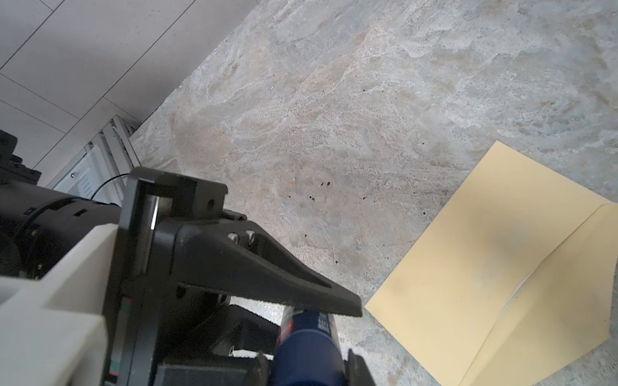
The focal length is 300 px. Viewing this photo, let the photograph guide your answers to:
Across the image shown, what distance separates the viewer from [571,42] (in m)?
0.332

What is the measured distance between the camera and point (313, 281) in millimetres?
143

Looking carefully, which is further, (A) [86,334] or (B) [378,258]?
(B) [378,258]

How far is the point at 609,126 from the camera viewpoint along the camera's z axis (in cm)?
29.2

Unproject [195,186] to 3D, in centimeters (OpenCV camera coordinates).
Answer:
(-5.2, -0.2, 13.7)

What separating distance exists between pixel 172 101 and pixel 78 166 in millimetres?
227

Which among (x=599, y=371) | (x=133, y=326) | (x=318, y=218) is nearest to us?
(x=133, y=326)

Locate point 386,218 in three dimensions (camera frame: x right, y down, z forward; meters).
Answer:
(0.088, 0.028, 0.341)

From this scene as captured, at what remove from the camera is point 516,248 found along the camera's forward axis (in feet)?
0.936

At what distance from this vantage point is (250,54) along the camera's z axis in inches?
20.27

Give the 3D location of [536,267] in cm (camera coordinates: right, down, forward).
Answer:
(21.1, 6.6, 27.5)

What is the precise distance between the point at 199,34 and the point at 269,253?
573 mm

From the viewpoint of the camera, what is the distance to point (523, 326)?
10.40 inches

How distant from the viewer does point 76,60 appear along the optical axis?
1.664 ft

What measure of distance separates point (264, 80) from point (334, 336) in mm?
439

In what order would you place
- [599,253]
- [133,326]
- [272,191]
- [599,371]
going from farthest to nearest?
[272,191] > [599,253] > [599,371] > [133,326]

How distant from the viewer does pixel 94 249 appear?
4.00 inches

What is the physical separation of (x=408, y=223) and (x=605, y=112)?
214 mm

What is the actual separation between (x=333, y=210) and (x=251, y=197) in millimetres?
122

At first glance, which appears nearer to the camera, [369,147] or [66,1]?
[369,147]

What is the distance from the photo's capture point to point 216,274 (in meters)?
0.118

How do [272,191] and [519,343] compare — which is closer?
[519,343]

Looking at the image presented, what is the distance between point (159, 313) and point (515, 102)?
38.2 centimetres
